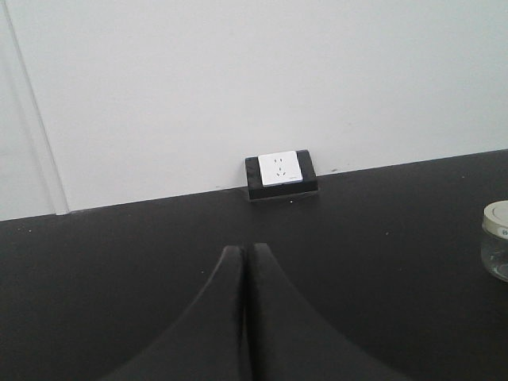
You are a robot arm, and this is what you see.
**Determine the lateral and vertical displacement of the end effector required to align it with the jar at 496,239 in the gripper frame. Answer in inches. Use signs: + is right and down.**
(+11.6, +6.6)

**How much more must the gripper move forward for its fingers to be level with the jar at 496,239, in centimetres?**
28.4

